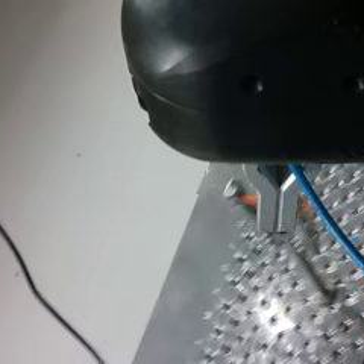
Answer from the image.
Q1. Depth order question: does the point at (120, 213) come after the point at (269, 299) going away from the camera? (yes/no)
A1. yes

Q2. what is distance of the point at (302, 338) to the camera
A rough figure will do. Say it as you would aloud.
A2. thirty-two centimetres

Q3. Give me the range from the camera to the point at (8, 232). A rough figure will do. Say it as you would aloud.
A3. one hundred fifty-one centimetres

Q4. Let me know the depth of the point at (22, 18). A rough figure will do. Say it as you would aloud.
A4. two hundred five centimetres

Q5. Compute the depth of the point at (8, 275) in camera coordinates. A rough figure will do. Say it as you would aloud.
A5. one hundred forty centimetres

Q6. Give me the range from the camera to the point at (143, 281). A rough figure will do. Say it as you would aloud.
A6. one hundred twenty-four centimetres

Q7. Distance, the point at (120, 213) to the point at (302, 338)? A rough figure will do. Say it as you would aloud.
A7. one hundred eight centimetres

